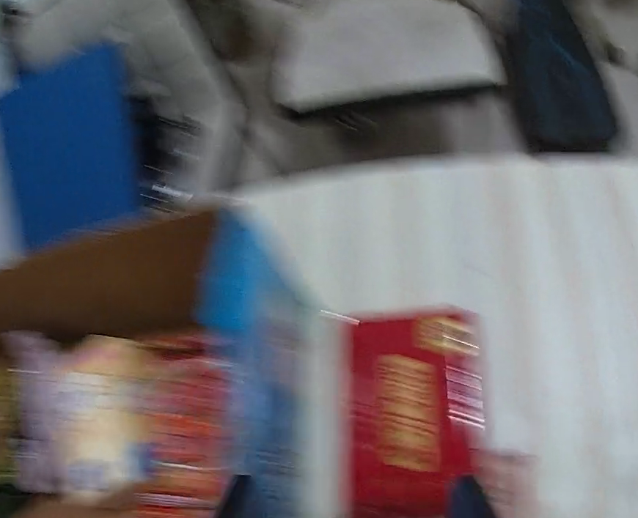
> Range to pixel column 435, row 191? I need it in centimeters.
30.3 centimeters or so.
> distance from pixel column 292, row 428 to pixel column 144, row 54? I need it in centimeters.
roughly 80.8 centimeters
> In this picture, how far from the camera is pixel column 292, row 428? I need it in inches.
9.0 inches.
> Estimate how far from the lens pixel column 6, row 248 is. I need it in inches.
Approximately 28.8 inches.
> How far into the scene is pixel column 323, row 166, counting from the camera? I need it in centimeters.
125.1 centimeters, roughly.
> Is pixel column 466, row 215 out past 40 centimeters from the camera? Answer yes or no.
no
